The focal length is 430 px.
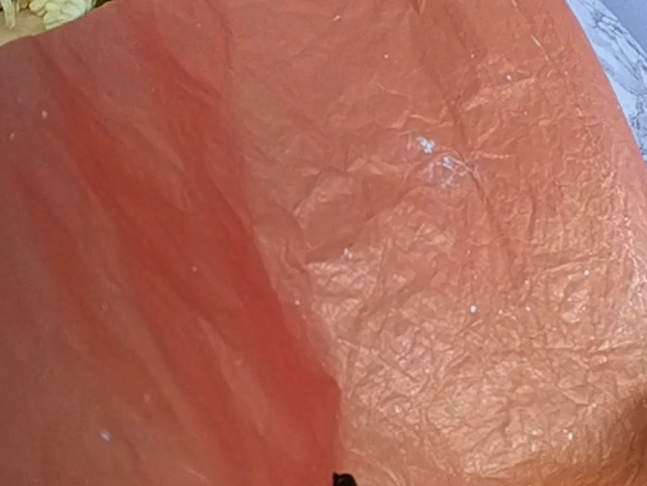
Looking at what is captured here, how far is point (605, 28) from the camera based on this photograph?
0.38 m

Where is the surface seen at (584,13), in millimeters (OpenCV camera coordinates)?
(287, -258, 375)

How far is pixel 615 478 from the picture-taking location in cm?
13.6

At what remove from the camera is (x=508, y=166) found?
0.16 meters

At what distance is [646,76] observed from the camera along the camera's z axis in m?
0.37

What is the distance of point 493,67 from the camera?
0.552ft

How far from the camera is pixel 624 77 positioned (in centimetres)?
33.2

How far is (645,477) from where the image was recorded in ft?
0.45

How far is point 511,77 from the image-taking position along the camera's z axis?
6.60 inches

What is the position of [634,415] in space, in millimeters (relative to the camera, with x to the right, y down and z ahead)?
(133, 72, 142)

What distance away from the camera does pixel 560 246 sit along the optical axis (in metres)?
0.15
